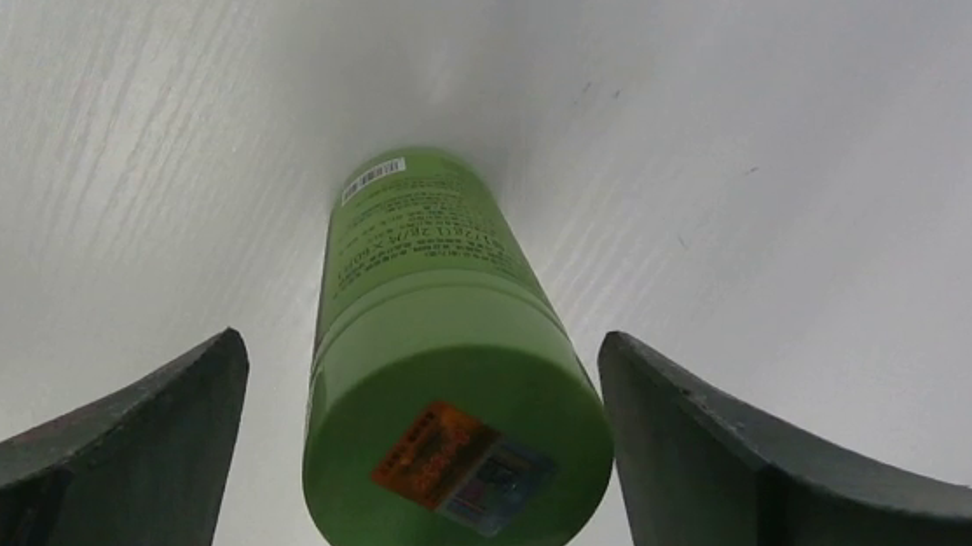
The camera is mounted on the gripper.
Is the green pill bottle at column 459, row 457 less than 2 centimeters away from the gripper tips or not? No
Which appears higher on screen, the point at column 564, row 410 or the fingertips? The fingertips
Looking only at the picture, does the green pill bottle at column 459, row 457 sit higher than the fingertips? No
